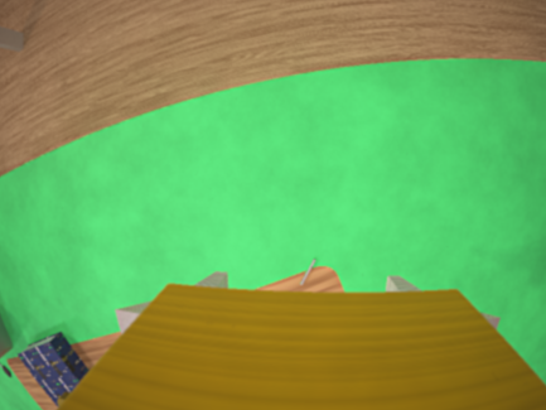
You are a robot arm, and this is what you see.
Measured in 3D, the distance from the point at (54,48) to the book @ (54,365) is 1595 mm.
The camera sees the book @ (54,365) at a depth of 328 mm.
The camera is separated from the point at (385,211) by 271 mm.
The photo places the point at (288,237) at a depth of 285 mm.
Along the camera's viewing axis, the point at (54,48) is 1167 mm out.
